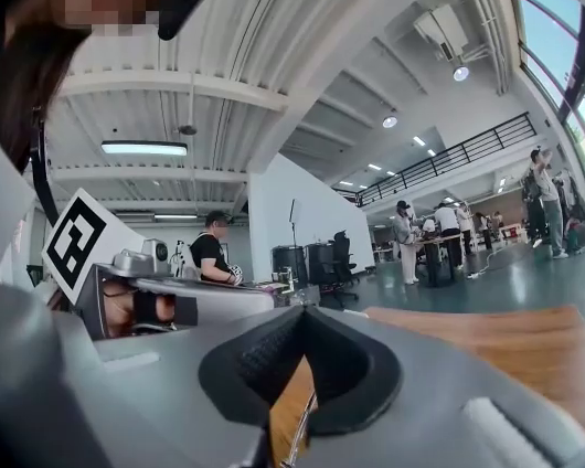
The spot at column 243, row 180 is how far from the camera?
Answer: roughly 3.24 m
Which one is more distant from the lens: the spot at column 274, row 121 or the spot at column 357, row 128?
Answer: the spot at column 357, row 128
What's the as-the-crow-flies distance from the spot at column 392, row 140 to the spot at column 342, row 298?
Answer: roughly 6.22 m
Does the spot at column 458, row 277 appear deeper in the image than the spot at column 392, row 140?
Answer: no
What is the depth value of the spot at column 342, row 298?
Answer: roughly 2.68 m
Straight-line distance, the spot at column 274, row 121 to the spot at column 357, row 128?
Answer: roughly 5.66 m
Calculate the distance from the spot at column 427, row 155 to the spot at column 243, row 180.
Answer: roughly 7.08 m
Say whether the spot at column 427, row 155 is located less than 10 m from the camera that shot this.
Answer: yes
